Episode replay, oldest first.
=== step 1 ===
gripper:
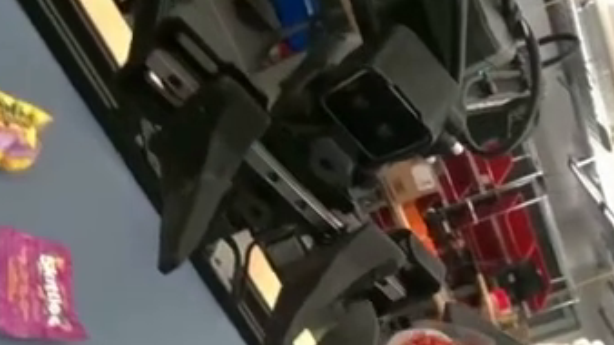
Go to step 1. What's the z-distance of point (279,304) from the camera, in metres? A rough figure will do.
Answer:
Maybe 0.3 m.
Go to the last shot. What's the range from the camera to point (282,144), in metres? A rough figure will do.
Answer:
0.3 m or so.
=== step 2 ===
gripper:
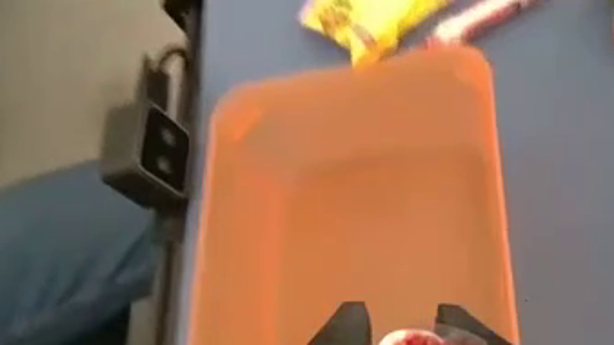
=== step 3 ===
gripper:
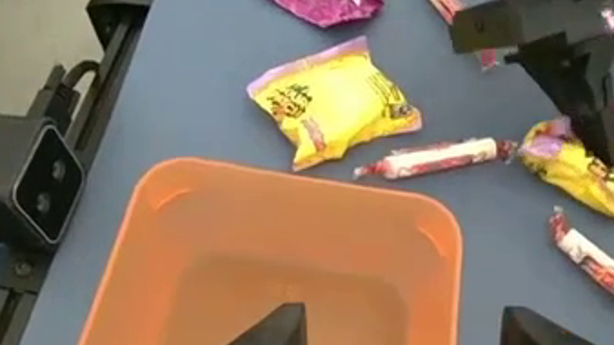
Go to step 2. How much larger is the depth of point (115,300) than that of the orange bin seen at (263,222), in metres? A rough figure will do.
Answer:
My estimate is 0.3 m.
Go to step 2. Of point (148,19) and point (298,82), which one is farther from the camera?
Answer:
That's point (148,19).
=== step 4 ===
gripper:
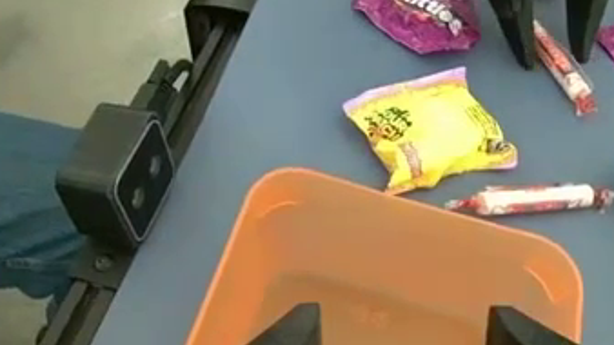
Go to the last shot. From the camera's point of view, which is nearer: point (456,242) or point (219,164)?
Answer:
Point (456,242) is closest.
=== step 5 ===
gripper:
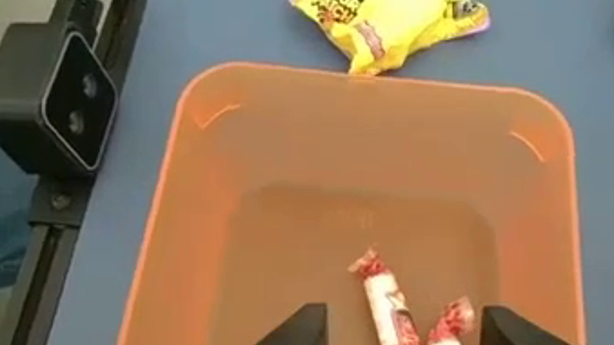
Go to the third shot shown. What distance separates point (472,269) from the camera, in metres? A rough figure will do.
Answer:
0.3 m or so.
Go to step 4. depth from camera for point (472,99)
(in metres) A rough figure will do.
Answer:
Estimated at 0.3 m.
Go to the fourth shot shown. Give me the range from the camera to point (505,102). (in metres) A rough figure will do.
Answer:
Roughly 0.3 m.
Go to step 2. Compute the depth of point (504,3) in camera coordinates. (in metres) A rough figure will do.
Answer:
Depth: 0.3 m.
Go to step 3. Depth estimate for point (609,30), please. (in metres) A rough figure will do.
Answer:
Approximately 0.3 m.
